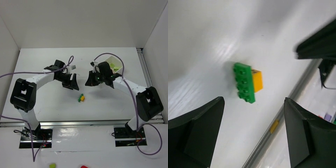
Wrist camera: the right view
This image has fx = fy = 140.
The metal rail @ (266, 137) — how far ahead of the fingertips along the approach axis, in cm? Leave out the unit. 3.8
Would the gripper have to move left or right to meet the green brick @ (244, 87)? left
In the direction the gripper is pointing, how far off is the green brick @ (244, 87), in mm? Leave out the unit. 55
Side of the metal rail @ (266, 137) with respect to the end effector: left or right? right
